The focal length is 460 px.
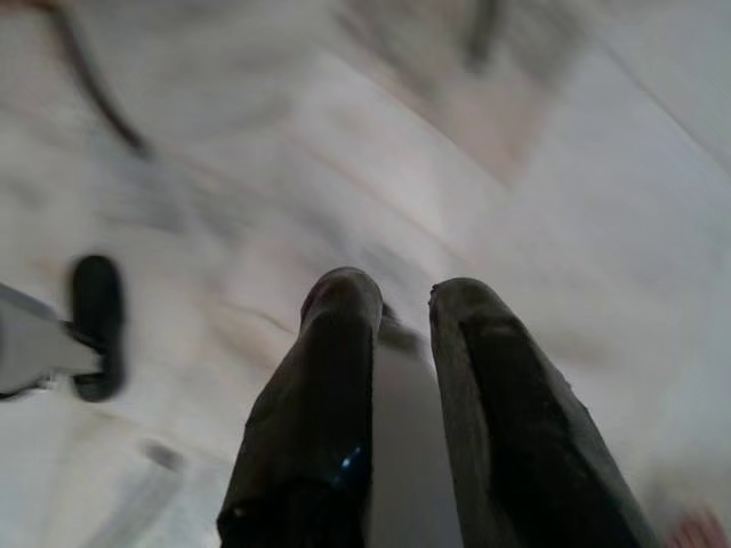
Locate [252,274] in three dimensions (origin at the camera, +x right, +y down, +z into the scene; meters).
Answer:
(-0.147, 0.013, 0.639)

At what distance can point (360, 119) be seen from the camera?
25.30 inches

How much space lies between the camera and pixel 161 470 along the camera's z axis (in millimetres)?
650

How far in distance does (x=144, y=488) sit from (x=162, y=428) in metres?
0.091

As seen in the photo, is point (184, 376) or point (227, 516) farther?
point (184, 376)

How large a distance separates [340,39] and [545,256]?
1.395 feet

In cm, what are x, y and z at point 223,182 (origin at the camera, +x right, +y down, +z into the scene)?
(-18.8, -11.5, 63.7)

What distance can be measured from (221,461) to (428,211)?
1.516 feet

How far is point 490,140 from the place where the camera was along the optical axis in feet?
2.135

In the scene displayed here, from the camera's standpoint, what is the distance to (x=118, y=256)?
0.633 m

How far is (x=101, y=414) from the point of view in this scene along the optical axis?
64.3cm

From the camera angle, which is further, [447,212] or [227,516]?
[447,212]

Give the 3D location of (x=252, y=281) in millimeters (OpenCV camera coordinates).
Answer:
(-147, 23, 639)

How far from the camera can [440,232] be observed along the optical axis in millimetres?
651

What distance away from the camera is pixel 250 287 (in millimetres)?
639

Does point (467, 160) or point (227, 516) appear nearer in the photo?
point (227, 516)

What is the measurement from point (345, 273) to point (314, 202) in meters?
0.558

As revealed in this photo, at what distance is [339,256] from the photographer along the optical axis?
644 millimetres

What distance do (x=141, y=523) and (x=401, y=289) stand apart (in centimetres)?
50.1

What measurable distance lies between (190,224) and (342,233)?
0.686ft

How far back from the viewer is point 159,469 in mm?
650
